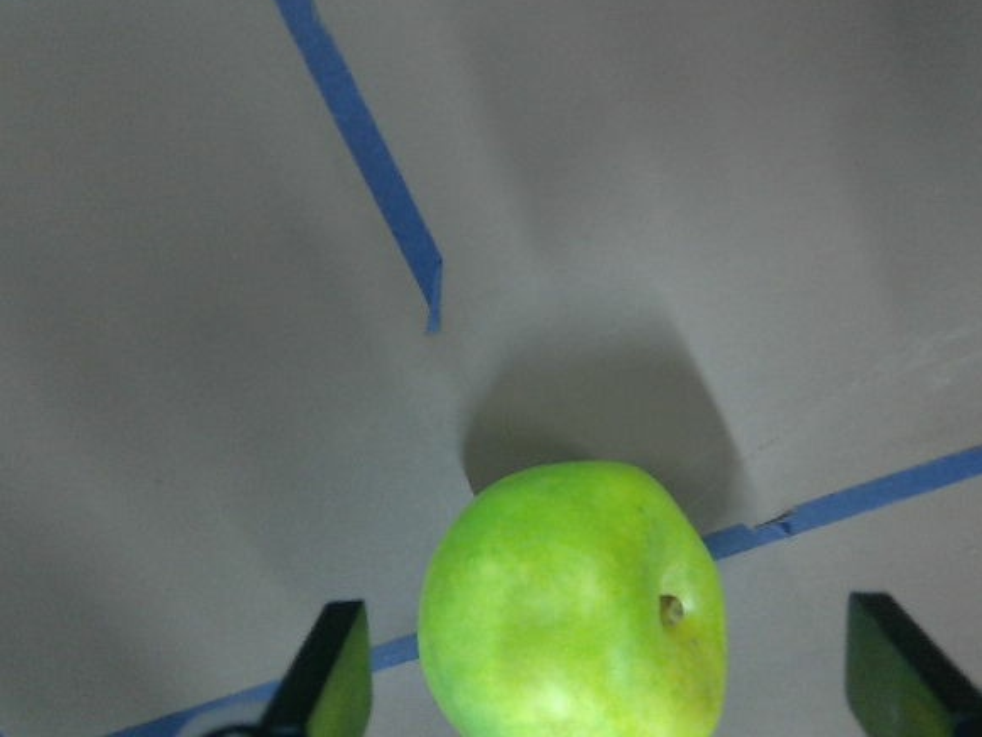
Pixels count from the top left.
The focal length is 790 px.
[INFO] the green apple lateral displacement: 5 mm left
[INFO] the green apple depth value: 191 mm
